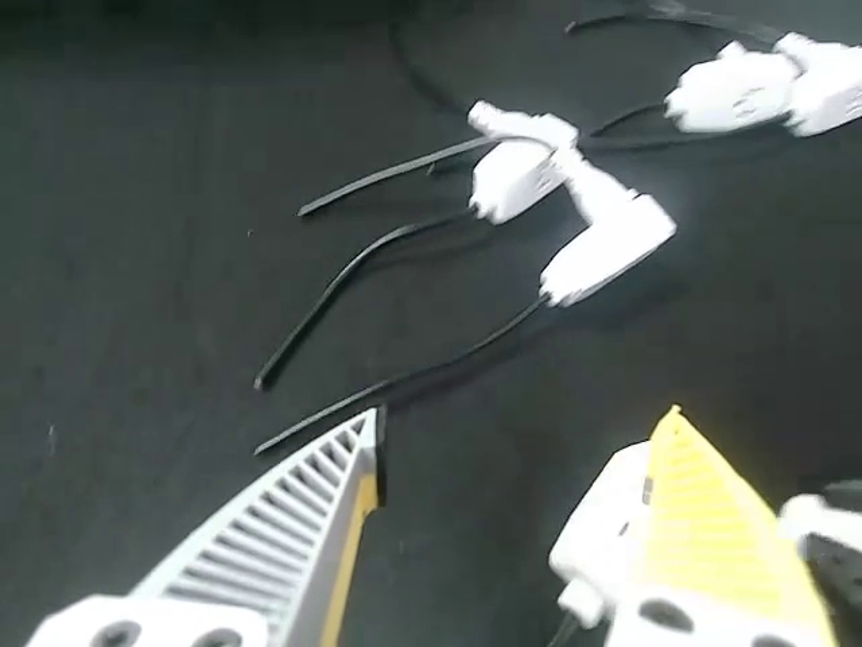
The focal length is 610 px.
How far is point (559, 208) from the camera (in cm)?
28.6
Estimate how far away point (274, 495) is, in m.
0.096
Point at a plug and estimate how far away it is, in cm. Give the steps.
Position in the image: (737, 90)
Edge pixels: (676, 86), (791, 86)
Apparent span = 791 − 676 = 115 px
True span ≈ 5.4 cm
Distance = focal length × true span ÷ apparent span = 610 × 5.4 ÷ 115 = 28.6 cm
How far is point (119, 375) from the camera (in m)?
0.241
